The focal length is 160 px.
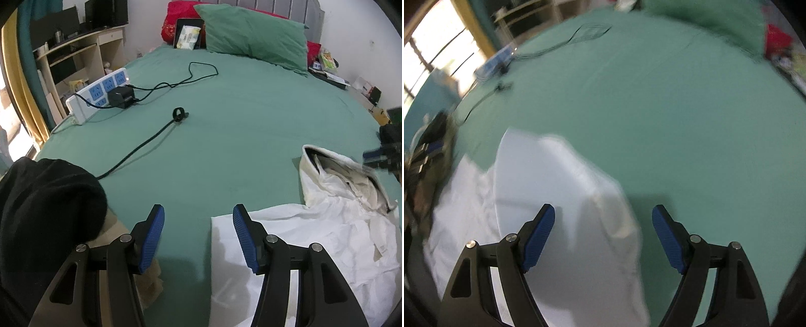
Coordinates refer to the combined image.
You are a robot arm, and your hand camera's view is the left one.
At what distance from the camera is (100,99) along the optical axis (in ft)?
0.99

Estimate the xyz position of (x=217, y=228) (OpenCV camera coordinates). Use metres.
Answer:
(0.018, 0.071, 0.164)

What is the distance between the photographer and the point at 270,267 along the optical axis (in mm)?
54

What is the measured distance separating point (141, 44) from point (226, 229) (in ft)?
5.67

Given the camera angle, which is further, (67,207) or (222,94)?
(222,94)

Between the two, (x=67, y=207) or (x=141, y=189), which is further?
(x=141, y=189)

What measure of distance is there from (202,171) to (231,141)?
0.08m

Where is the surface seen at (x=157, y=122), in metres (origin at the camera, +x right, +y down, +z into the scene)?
(-0.080, -0.076, 0.281)

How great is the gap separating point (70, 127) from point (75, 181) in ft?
0.99

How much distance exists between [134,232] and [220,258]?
4.16 inches

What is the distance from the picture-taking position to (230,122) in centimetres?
29.1

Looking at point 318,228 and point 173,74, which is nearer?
point 318,228

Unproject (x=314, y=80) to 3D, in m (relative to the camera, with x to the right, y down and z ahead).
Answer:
(0.653, -0.479, 0.655)

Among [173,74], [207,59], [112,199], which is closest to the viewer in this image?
[112,199]

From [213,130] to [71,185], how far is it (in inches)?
9.19

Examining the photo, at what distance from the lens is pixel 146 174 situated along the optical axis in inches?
8.13

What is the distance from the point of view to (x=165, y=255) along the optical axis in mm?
143

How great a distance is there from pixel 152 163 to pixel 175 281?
0.515ft

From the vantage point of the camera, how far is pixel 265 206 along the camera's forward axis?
18.4cm

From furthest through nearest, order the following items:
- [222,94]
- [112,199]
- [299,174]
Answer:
[222,94], [299,174], [112,199]

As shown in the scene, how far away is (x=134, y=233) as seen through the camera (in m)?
0.08

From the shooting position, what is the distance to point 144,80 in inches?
16.64

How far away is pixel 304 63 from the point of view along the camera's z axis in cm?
63.5
